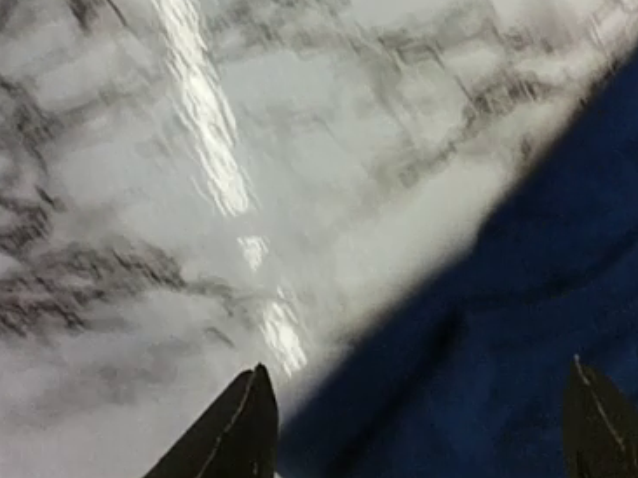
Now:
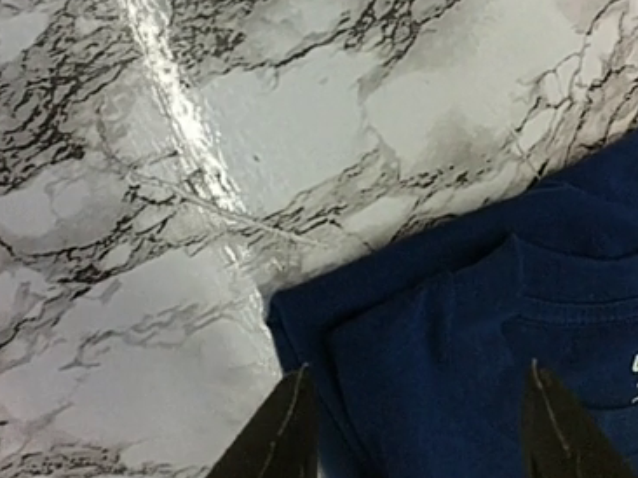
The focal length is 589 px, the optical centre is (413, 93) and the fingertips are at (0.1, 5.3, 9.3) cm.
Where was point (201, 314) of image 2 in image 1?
[299, 120]
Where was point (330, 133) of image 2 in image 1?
out of view
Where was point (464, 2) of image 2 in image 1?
out of view
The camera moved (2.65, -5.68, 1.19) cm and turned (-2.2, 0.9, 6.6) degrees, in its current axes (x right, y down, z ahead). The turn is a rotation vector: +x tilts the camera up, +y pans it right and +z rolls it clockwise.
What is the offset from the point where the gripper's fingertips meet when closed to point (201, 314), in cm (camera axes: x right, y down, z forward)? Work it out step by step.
In image 1: (299, 120)
Lens distortion: too large to triangulate
Depth by eye ≈ 15.0 cm
Right of the camera ≈ -6.0 cm
Down from the camera ≈ 6.2 cm
Offset = (right, down, depth) - fingertips = (-6.0, 6.2, 15.0) - (0.1, 5.3, 9.3) = (-6.1, 0.9, 5.7) cm
Between the fingers? no
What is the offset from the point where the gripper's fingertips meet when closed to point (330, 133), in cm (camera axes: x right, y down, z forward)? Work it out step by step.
In image 1: out of view, so can't triangulate
Depth by eye ≈ 17.3 cm
Right of the camera = (x - centre x) * depth / focal length = (330 - 413) * 17.3 / 589 = -2.4 cm
Down from the camera = (y - centre y) * depth / focal length = (133 - 93) * 17.3 / 589 = 1.2 cm
Offset = (right, down, depth) - fingertips = (-2.4, 1.2, 17.3) - (0.1, 5.3, 9.3) = (-2.5, -4.1, 8.0) cm
Between the fingers? no
